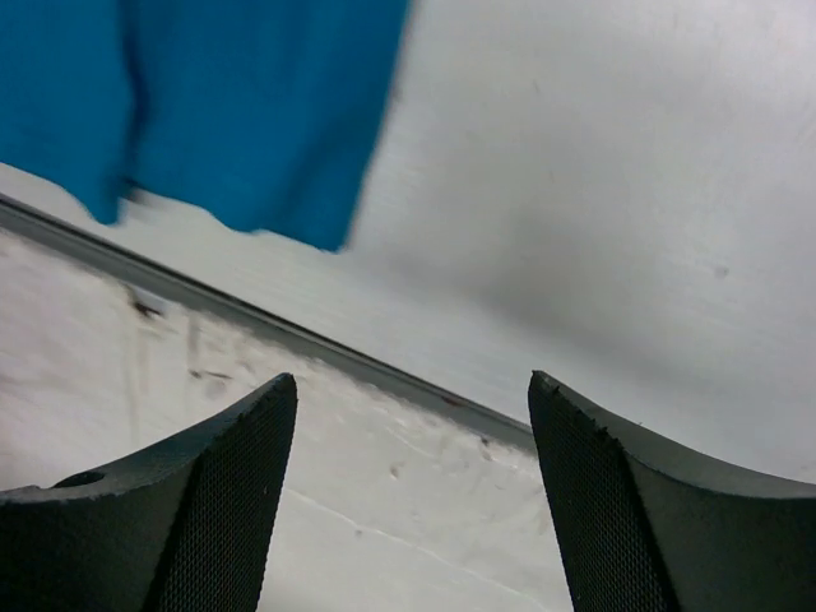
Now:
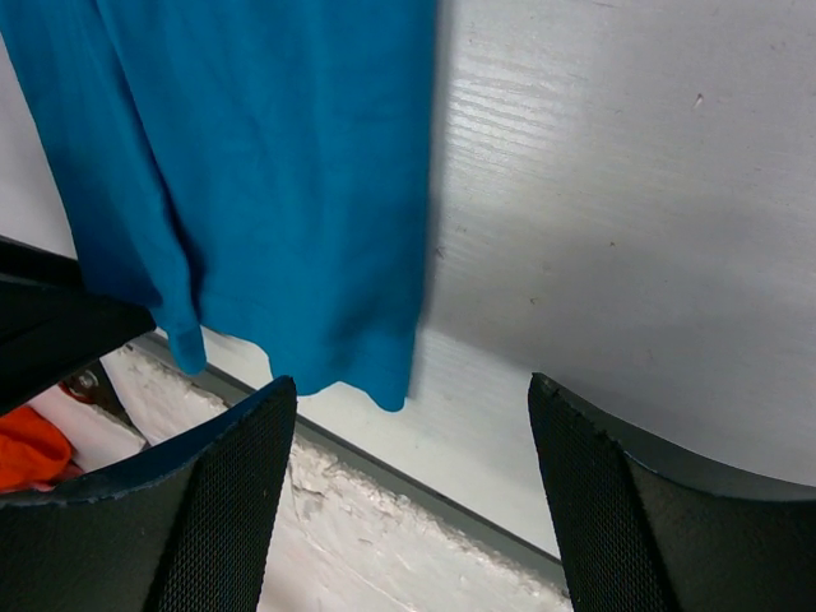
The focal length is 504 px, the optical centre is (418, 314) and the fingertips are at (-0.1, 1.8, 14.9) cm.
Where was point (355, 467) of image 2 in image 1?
[270, 337]
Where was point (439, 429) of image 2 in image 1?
[370, 276]
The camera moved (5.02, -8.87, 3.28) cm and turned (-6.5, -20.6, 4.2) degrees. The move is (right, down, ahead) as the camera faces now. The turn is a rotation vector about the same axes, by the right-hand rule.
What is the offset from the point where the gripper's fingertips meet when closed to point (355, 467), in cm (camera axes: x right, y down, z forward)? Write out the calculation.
Match in image 1: (270, 337)
Lens distortion: small
With the camera's turn undone = (270, 337) rotated by (6.5, 20.6, -4.2) degrees = (455, 283)
Shift in y = 283 − 467 = -184 px
Pixels from centre = 283 − 314 = -31 px
Depth = (focal length × move down − pixels from centre × move ahead) / shift = (504 × (-8.87) − (-31) × 3.28) / (-184) = (-4470.48 − (-101.68)) / (-184) = -4368.8 / (-184) = 23.7 cm
Right of the camera = (x − centre x) × depth / focal length = (355 − 418) × 23.7 / 504 = -3.0 cm
Down from the camera = (y − centre y) × depth / focal length = (467 − 314) × 23.7 / 504 = 7.2 cm
Offset = (right, down, depth) − fingertips = (-3.0, 7.2, 23.7) − (-0.1, 1.8, 14.9) = (-2.9, 5.4, 8.8) cm
Between the fingers? no
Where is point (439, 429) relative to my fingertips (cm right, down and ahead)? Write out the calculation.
Match in image 1: (370, 276)
Lens distortion: small
With the camera's turn undone = (370, 276) rotated by (6.5, 20.6, -4.2) degrees = (550, 212)
Shift in y = 212 − 429 = -217 px
Pixels from centre = 212 − 314 = -102 px
Depth = (focal length × move down − pixels from centre × move ahead) / shift = (504 × (-8.87) − (-102) × 3.28) / (-217) = (-4470.48 − (-334.56)) / (-217) = -4135.92 / (-217) = 19.1 cm
Right of the camera = (x − centre x) × depth / focal length = (439 − 418) × 19.1 / 504 = 0.8 cm
Down from the camera = (y − centre y) × depth / focal length = (429 − 314) × 19.1 / 504 = 4.4 cm
Offset = (right, down, depth) − fingertips = (0.8, 4.4, 19.1) − (-0.1, 1.8, 14.9) = (0.9, 2.6, 4.2) cm
Between the fingers? no
